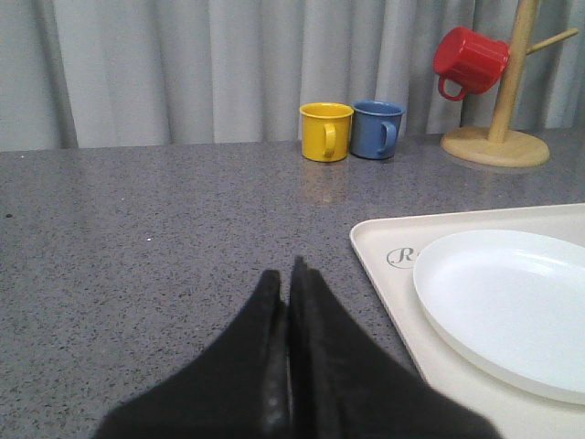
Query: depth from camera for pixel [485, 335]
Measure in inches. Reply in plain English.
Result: The estimated depth of pixel [485, 335] from the camera is 12.7 inches.
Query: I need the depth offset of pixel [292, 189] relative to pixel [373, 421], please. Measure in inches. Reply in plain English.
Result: The additional distance from the camera to pixel [292, 189], beyond pixel [373, 421], is 19.5 inches.
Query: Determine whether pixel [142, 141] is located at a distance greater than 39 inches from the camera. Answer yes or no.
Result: no
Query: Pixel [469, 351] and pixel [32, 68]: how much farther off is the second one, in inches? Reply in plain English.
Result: Along the optical axis, pixel [32, 68] is offset behind pixel [469, 351] by 12.9 inches.
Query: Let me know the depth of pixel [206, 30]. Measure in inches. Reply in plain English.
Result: In this image, the depth of pixel [206, 30] is roughly 25.3 inches.
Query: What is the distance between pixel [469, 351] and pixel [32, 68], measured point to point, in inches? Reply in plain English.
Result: Between pixel [469, 351] and pixel [32, 68], the distance is 25.1 inches.
